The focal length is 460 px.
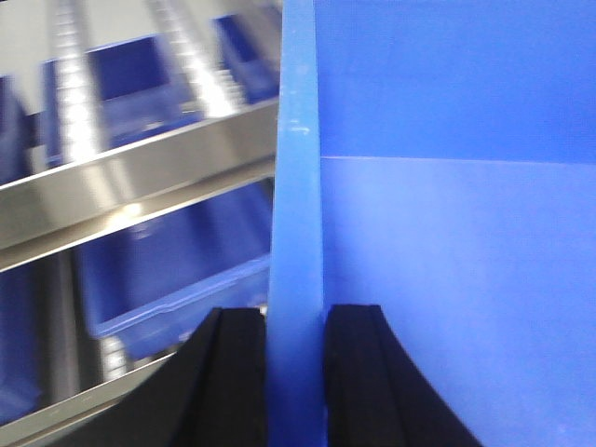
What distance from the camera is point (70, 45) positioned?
658 mm

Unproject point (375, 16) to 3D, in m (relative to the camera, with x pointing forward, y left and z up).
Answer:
(0.271, -0.051, 0.110)

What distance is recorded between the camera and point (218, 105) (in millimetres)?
508

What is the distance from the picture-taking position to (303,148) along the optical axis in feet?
0.426

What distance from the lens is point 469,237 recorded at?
324 mm

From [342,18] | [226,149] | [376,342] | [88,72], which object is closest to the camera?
[376,342]

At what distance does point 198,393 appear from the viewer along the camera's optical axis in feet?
0.254

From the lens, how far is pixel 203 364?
0.278 ft

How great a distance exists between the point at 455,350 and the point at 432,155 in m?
0.138

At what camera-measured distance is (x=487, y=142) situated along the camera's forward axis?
317 millimetres

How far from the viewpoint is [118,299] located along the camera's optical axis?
2.841 feet

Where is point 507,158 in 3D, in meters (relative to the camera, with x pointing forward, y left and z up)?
(0.337, -0.159, 0.033)

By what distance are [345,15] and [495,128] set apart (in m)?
0.125

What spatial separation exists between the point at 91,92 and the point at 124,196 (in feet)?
0.617

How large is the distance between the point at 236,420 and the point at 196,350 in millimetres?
17

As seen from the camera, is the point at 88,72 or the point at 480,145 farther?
the point at 88,72

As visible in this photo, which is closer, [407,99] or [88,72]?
[407,99]
